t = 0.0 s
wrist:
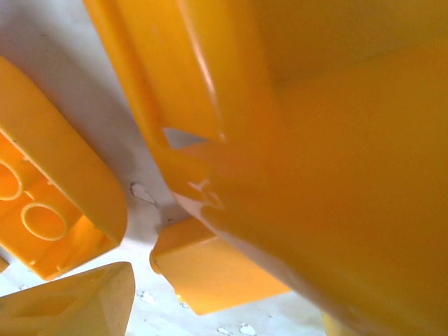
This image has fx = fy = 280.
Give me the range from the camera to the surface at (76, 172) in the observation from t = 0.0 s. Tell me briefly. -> Roughly 73mm from the viewpoint.
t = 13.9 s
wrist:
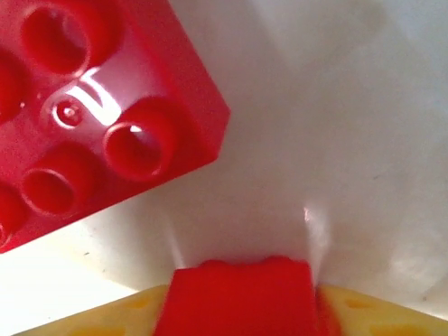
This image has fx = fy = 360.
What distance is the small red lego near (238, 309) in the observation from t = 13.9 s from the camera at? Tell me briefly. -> About 73mm from the camera.
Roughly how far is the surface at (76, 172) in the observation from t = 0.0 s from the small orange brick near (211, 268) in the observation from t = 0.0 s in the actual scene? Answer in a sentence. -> They're about 49mm apart.
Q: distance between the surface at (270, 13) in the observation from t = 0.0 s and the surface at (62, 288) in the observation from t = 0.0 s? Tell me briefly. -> 85mm or so.
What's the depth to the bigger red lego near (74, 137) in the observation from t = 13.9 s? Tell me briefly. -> Somewhere near 54mm.
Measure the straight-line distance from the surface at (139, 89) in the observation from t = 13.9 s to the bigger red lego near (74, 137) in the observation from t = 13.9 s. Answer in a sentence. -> It's about 13mm.
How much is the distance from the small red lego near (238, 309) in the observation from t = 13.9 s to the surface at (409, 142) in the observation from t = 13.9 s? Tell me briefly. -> 48mm or so.
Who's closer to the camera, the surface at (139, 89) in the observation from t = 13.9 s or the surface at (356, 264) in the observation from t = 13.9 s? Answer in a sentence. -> It's the surface at (139, 89) in the observation from t = 13.9 s.
